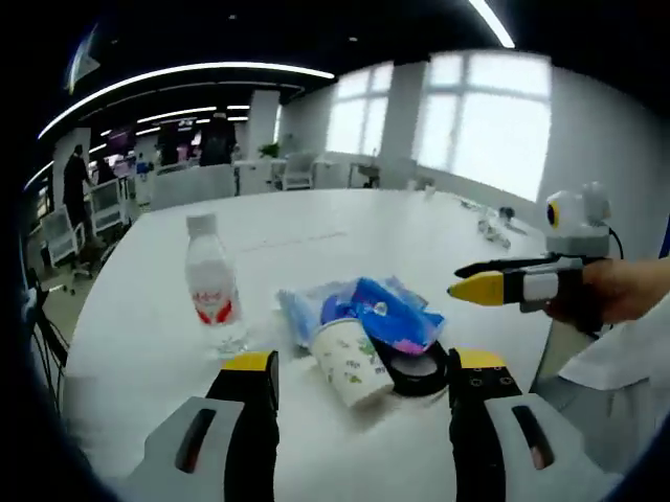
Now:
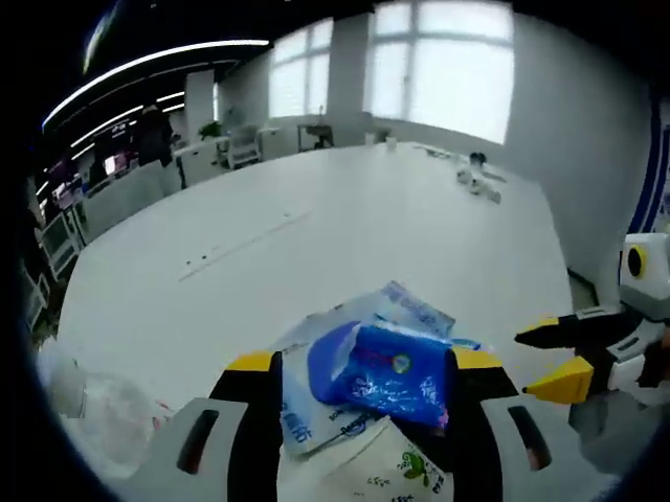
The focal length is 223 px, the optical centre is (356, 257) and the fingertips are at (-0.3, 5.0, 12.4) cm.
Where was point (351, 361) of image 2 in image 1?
[350, 301]
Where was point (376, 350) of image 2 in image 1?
[366, 296]
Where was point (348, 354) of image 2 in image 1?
[349, 297]
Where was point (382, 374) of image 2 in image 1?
[367, 311]
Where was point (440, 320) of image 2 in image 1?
[418, 301]
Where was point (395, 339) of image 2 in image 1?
[380, 292]
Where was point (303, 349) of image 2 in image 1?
[321, 297]
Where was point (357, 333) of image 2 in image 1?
[358, 282]
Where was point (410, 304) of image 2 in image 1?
[400, 289]
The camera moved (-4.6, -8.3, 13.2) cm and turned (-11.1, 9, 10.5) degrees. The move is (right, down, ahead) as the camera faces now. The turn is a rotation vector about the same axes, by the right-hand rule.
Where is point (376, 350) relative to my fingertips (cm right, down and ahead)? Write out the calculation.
Match in image 1: (366, 296)
Lens distortion: small
With the camera's turn undone = (366, 296) rotated by (11.1, -9, -10.5) degrees = (334, 253)
Disparity in y = 253 − 350 = -97 px
Pixels from centre = 253 − 257 = -4 px
Depth = (focal length × move down − pixels from centre × move ahead) ÷ disparity = (223 × (-8.3) − (-4) × 13.2) ÷ (-97) = (-1850.9 − (-52.8)) ÷ (-97) = -1798.1 ÷ (-97) = 18.5 cm
Right of the camera ≈ 1.8 cm
Down from the camera ≈ 8.3 cm
Offset = (right, down, depth) − fingertips = (1.8, 8.3, 18.5) − (-0.3, 5.0, 12.4) = (2.1, 3.3, 6.1) cm
If I closed now, would that point be between the fingertips? no
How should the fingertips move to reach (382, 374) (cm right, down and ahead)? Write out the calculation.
Match in image 1: (367, 311)
Lens distortion: too large to triangulate
Depth ≈ 16.9 cm
Right of the camera ≈ 2.2 cm
Down from the camera ≈ 9.9 cm
Offset = (right, down, depth) − fingertips = (2.2, 9.9, 16.9) − (-0.3, 5.0, 12.4) = (2.5, 4.9, 4.5) cm
If I closed now, would that point be between the fingertips? no
